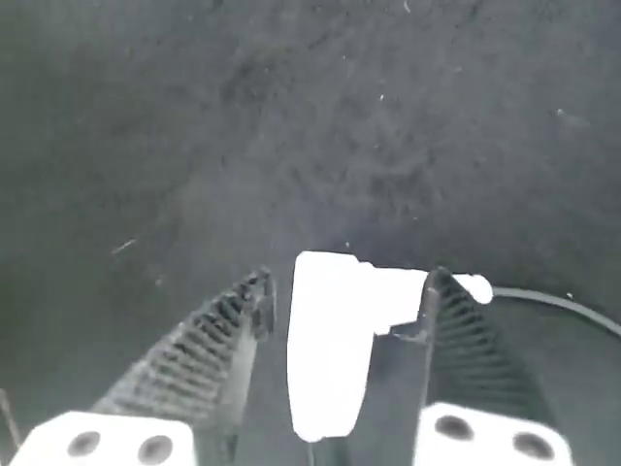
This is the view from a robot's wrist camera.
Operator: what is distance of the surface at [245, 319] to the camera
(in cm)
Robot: Approximately 10.9 cm
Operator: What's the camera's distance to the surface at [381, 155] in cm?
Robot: Approximately 13.6 cm
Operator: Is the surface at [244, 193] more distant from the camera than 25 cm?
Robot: No
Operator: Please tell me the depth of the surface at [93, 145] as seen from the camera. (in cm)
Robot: Approximately 14.1 cm
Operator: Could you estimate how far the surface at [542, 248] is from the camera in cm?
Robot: Approximately 13.9 cm
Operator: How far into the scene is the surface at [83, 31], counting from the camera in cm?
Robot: Approximately 13.3 cm
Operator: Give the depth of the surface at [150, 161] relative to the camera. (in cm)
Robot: Approximately 14.1 cm
